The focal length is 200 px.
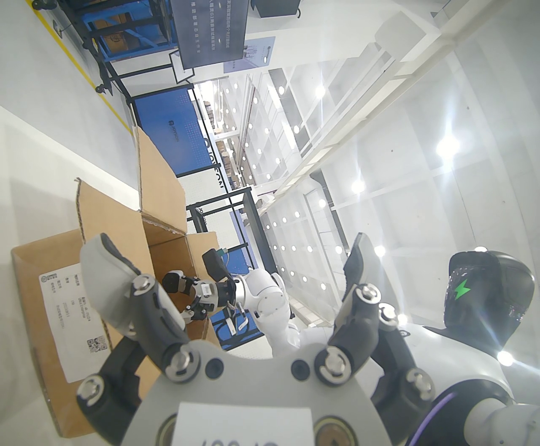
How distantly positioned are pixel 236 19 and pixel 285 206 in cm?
557.4

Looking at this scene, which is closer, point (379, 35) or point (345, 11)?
point (345, 11)

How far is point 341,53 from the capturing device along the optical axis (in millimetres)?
3575

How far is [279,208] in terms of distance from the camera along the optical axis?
7.29m

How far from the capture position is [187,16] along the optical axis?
1.78 metres

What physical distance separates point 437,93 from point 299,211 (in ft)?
14.65

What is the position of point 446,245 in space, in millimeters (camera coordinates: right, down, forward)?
(3914, 392, 3994)

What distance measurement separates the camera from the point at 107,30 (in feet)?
6.39

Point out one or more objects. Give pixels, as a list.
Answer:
- box [110,210]

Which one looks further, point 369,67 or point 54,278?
point 369,67

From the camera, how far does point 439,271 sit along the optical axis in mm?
4286

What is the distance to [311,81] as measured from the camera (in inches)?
190.15

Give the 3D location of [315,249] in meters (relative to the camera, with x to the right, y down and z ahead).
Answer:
(1.949, 0.787, 6.871)

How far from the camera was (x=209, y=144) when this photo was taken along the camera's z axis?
10.853 feet

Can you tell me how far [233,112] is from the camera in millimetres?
5841

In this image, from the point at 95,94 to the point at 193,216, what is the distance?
7.145 feet

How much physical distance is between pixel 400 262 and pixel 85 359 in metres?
6.17
